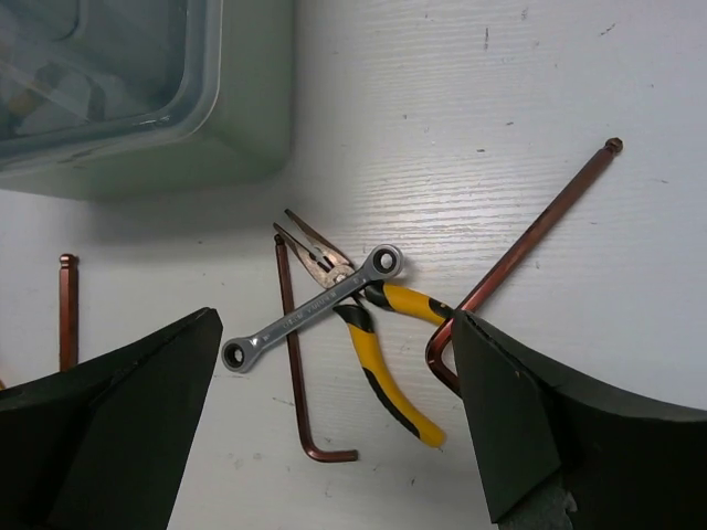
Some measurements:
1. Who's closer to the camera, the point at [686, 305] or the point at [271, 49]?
the point at [686, 305]
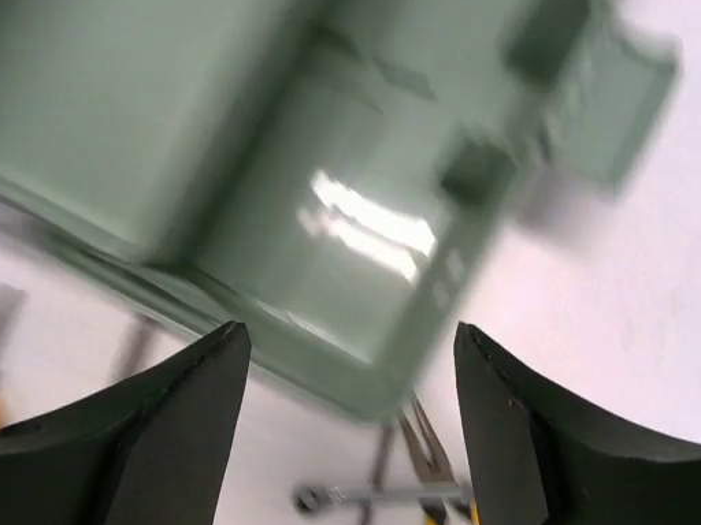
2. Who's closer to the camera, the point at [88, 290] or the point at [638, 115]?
the point at [638, 115]
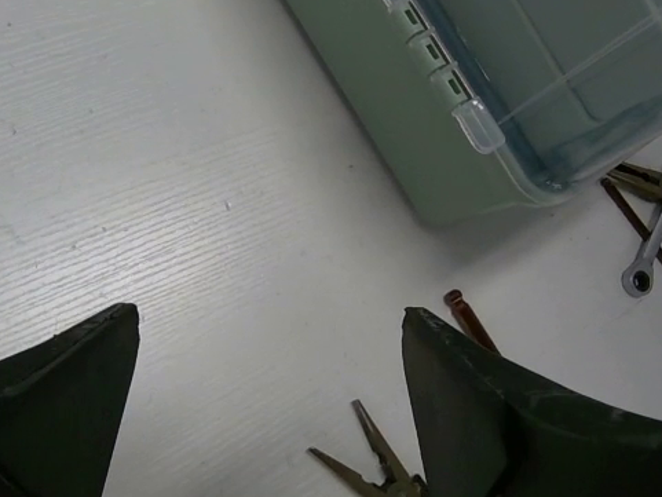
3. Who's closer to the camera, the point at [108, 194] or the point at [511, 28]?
the point at [511, 28]
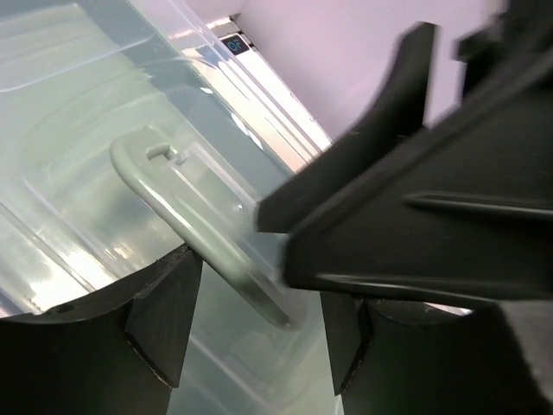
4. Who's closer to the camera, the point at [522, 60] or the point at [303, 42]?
the point at [522, 60]
